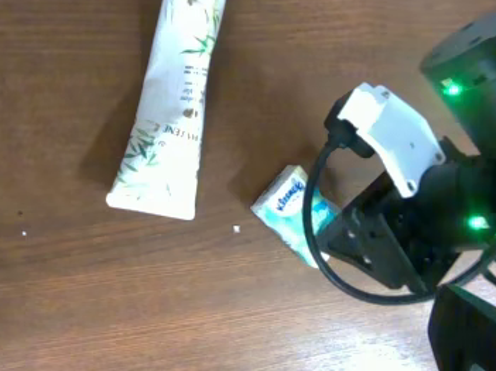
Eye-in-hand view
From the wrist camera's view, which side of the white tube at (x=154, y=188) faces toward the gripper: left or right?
right
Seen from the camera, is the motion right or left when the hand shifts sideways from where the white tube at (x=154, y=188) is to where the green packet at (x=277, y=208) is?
right
